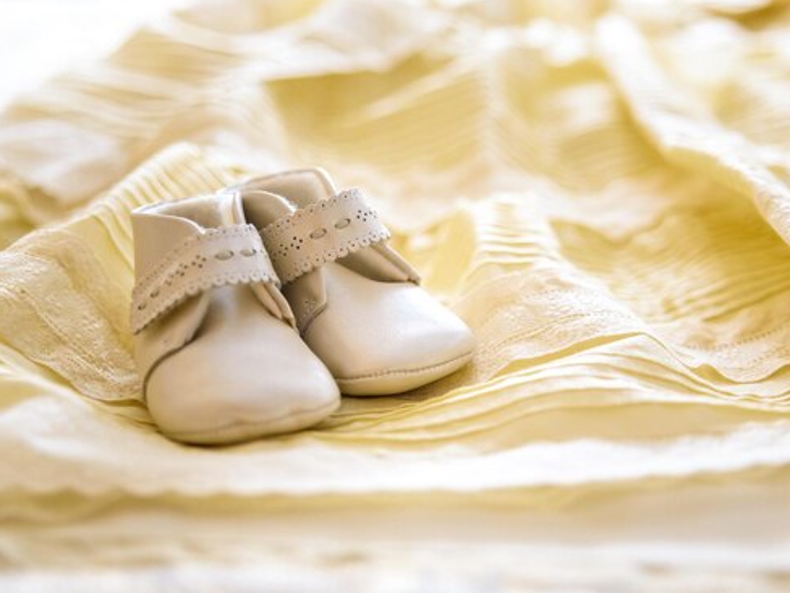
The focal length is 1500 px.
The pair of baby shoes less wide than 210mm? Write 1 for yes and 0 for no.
1
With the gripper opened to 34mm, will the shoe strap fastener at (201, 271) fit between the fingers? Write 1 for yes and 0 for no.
1
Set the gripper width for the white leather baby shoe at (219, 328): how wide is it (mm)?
52mm.
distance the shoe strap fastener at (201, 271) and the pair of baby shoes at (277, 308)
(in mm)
29mm.
